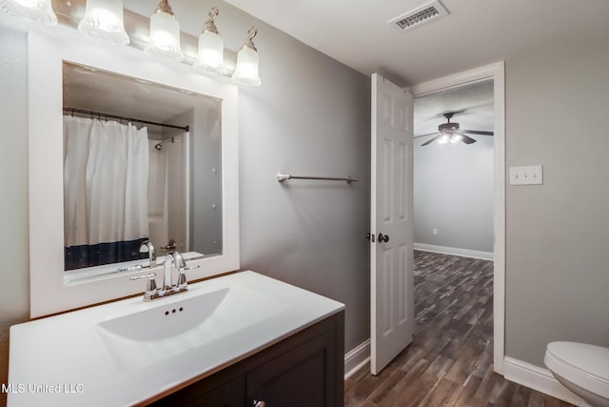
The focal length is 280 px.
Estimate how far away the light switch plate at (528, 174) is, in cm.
178.6
